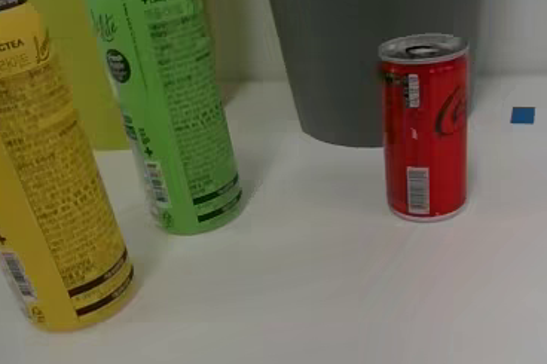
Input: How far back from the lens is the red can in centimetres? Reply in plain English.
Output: 33 cm.
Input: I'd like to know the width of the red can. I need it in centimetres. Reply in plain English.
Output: Something like 5 cm.
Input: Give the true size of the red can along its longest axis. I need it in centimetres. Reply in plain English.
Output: It's about 11 cm long.
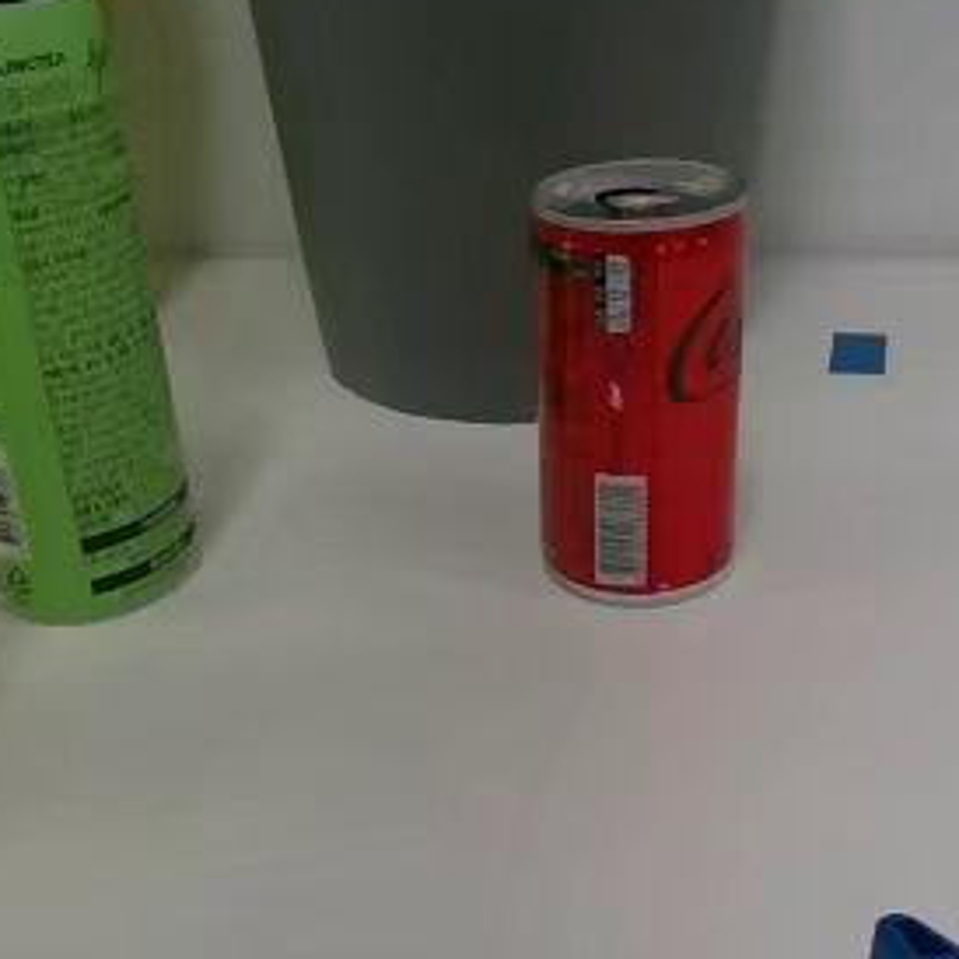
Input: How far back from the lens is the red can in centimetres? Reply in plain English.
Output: 33 cm.
